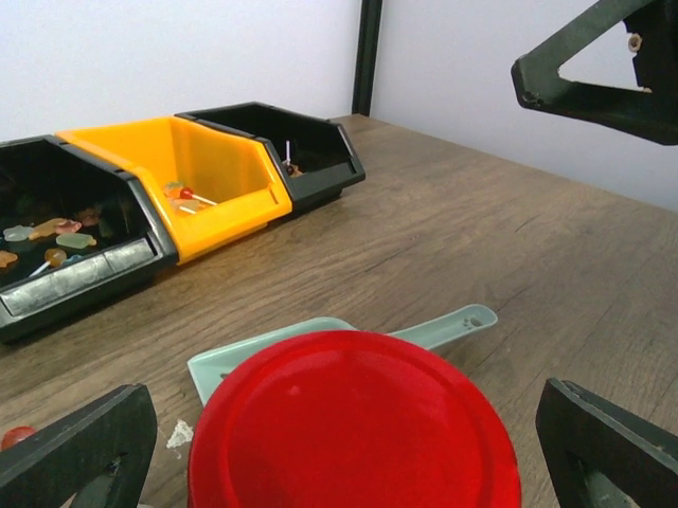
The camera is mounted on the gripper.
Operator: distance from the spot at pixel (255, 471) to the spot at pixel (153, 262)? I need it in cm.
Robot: 24.8
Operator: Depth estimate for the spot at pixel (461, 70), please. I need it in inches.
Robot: 28.4
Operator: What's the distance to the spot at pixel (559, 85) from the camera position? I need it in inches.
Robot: 5.4
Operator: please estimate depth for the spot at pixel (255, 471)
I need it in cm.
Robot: 7.4
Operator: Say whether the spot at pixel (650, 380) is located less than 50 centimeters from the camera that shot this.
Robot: yep
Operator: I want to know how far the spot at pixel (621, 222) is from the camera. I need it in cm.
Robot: 49.0
